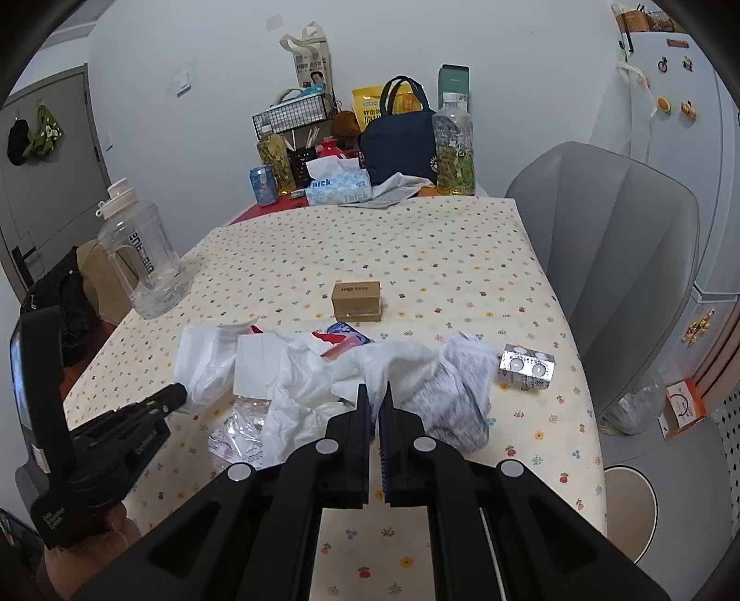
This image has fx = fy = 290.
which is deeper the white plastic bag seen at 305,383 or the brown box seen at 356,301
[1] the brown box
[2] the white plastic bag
[1]

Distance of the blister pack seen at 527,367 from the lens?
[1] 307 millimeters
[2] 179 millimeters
[2]

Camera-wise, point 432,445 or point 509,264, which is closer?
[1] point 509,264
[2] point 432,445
[2]

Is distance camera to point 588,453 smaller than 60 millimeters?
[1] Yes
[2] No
[2]

